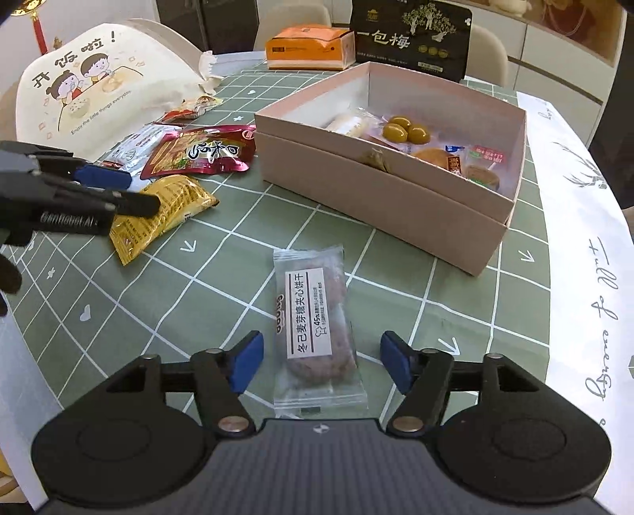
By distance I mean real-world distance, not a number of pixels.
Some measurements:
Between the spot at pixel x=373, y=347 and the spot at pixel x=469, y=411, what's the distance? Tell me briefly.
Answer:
Close to 104 millimetres.
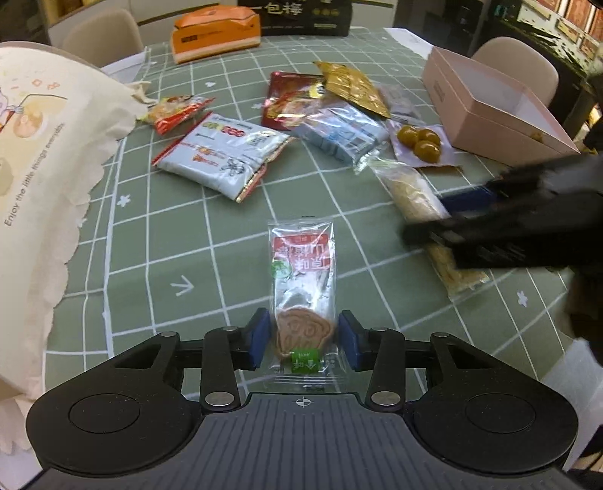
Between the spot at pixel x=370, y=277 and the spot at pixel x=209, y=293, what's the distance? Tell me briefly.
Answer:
Close to 104 millimetres.
